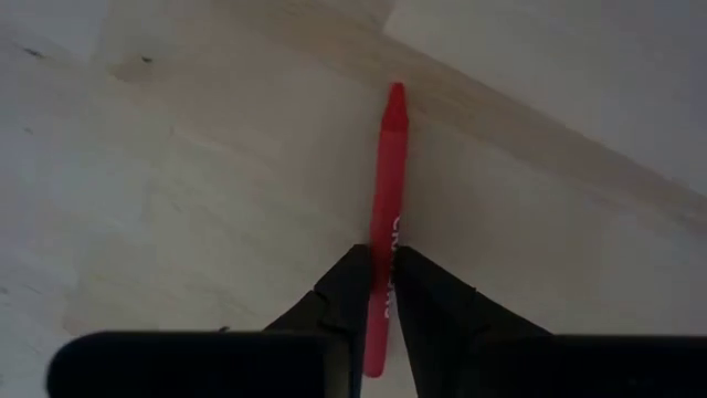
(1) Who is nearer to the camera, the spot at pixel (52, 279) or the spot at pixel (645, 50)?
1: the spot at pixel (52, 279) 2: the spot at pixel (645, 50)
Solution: 2
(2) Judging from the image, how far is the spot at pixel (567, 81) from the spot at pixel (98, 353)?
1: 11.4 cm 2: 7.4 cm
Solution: 1
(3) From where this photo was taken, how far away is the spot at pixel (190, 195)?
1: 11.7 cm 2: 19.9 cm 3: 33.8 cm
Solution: 1
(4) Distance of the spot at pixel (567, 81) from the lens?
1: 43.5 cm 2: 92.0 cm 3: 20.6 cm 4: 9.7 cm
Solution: 4
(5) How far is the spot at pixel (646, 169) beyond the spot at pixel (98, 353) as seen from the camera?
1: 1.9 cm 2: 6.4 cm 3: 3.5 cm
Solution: 2
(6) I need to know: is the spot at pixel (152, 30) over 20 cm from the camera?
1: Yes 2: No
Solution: 2
